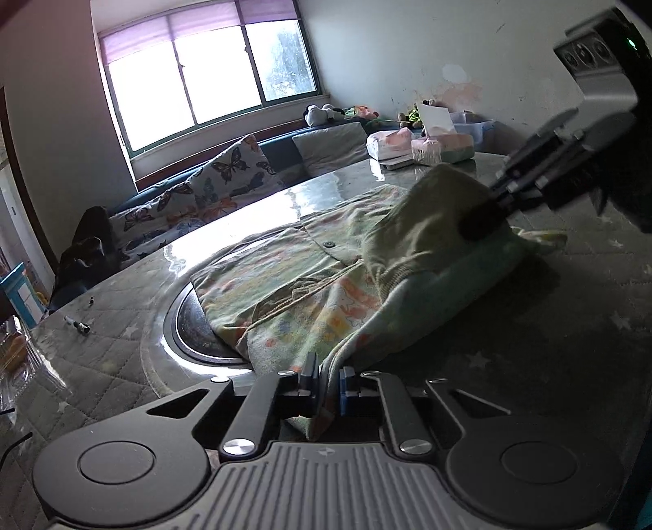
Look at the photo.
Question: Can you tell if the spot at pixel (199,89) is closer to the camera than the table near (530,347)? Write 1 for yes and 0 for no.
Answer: 0

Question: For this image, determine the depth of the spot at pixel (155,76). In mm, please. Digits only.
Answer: 1947

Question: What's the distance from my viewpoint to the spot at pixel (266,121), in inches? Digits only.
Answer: 101.9

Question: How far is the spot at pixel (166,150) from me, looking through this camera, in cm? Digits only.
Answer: 220.2

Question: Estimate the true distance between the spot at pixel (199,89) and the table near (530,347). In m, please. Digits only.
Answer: 3.114

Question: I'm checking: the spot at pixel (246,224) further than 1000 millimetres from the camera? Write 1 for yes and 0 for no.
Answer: 0

